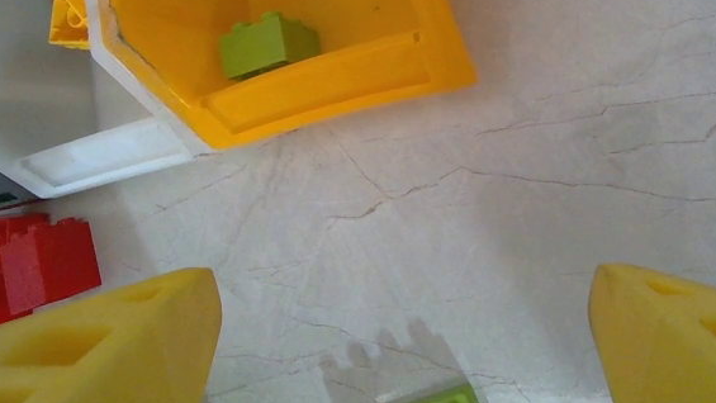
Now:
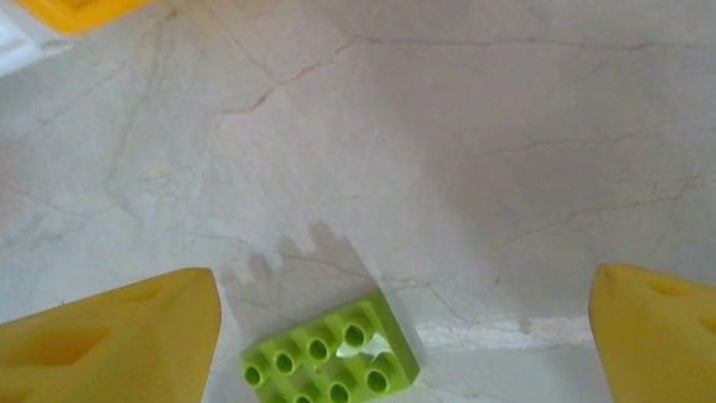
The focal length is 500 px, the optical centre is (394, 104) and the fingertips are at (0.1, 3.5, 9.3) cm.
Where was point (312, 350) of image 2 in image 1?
out of view
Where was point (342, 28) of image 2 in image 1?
[447, 159]
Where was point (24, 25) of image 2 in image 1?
[187, 142]
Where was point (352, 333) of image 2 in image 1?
out of view
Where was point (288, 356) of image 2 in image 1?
out of view
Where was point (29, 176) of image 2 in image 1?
[142, 255]
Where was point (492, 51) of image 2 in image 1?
[576, 190]
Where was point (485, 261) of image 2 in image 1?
[566, 366]
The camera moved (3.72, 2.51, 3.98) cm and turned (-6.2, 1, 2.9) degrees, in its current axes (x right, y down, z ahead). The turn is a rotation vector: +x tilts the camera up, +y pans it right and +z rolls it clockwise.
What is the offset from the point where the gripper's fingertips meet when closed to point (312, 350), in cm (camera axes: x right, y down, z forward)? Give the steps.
Same point in image 1: out of view, so can't triangulate
Estimated depth ~ 17.0 cm
Right of the camera = (x - centre x) * depth / focal length = (312 - 394) * 17.0 / 500 = -2.8 cm
Down from the camera = (y - centre y) * depth / focal length = (350 - 104) * 17.0 / 500 = 8.4 cm
From the fingertips = (right, down, depth) - fingertips = (-2.8, 8.4, 17.0) - (0.1, 3.5, 9.3) = (-2.9, 4.9, 7.7) cm
Between the fingers? no
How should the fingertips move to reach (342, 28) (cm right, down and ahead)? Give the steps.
Same point in image 1: (447, 159)
Lens distortion: small
With the camera's turn undone = (447, 159) rotated by (6.2, -1, -2.9) degrees = (439, 102)
Parallax in x = 439 - 342 = 97 px
Pixels from centre = 439 - 394 = 45 px
Depth = (focal length * move right - pixels from centre * move ahead) / parallax = (500 * 3.72 - 45 * 3.98) / 97 = (1860 - 179.1) / 97 = 1680.9 / 97 = 17.3 cm
Right of the camera = (x - centre x) * depth / focal length = (342 - 394) * 17.3 / 500 = -1.8 cm
Down from the camera = (y - centre y) * depth / focal length = (28 - 104) * 17.3 / 500 = -2.6 cm
From the fingertips = (right, down, depth) - fingertips = (-1.8, -2.6, 17.3) - (0.1, 3.5, 9.3) = (-1.9, -6.1, 8.0) cm
Between the fingers? no
